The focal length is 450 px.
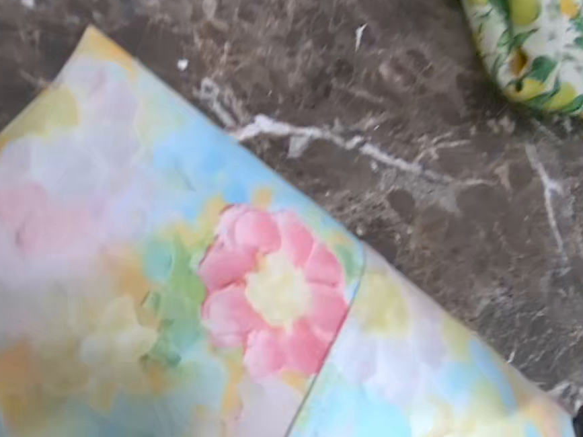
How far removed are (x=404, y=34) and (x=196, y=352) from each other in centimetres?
20.7

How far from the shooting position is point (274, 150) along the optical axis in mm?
189

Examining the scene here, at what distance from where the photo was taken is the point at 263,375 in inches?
4.95

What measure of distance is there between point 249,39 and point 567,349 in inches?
8.75

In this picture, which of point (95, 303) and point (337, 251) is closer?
point (95, 303)

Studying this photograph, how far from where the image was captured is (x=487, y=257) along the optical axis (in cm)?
24.0

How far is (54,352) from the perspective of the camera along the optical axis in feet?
0.343

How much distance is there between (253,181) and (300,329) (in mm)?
46

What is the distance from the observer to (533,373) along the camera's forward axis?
23.2cm

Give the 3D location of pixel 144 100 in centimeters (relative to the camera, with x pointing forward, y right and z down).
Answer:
(13.8, -4.6, -3.3)

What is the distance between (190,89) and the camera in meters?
0.176

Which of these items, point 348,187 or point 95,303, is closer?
point 95,303

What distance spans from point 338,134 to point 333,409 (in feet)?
0.389

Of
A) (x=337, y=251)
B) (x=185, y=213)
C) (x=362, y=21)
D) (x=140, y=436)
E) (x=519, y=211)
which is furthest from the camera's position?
(x=519, y=211)

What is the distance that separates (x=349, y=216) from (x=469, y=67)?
14.1cm

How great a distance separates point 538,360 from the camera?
0.238 meters

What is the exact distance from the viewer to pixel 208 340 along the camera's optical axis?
12.2 cm

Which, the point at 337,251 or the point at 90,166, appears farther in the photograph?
the point at 337,251

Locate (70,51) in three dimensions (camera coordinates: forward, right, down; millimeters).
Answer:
(155, -77, -54)

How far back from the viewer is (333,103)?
0.704 feet

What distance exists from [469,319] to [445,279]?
2.1 cm

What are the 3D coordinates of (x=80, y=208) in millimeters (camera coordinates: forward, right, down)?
(117, -57, -2)

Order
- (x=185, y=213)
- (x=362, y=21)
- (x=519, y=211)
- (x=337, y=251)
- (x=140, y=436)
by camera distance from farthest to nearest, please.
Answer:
(x=519, y=211) > (x=362, y=21) > (x=337, y=251) > (x=185, y=213) > (x=140, y=436)
